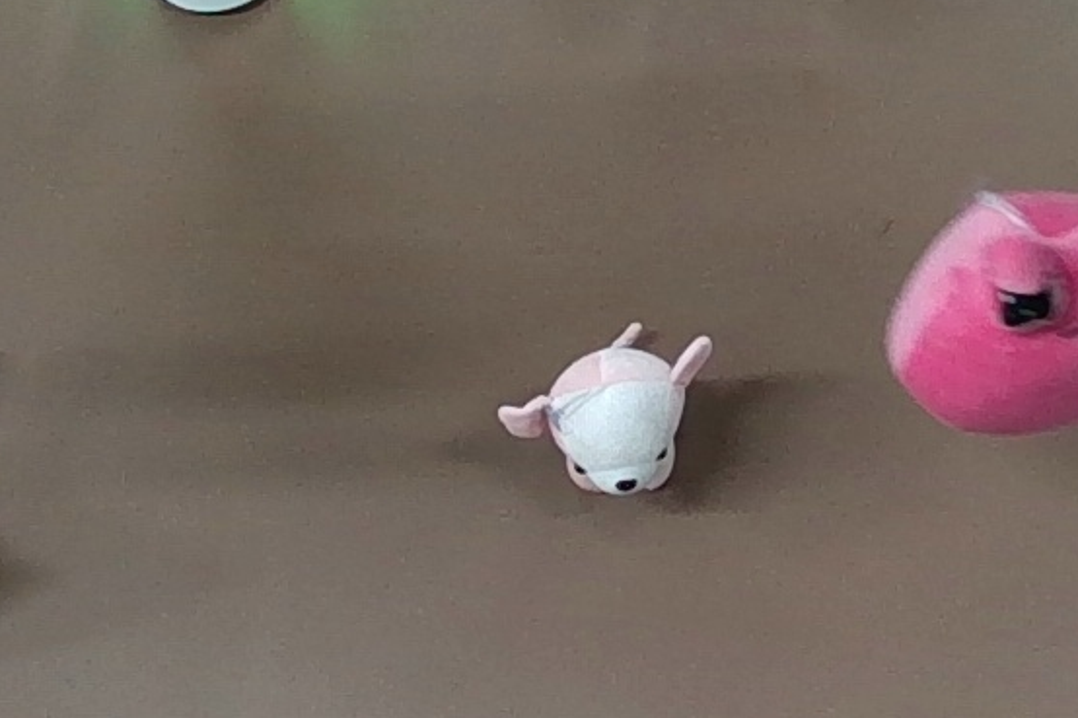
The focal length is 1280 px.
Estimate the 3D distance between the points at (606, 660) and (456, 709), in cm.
12.7
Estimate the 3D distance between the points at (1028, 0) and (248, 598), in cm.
92.5
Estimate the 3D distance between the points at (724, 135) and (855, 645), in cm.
49.9
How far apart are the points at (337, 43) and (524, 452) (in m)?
0.477
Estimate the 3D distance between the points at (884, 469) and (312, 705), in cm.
51.6
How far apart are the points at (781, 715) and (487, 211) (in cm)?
53.8
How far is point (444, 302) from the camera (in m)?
1.171
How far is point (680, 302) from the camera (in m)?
1.171
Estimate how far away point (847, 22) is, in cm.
126.9
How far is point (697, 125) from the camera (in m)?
1.234
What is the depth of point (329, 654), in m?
1.063
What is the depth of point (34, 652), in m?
1.067
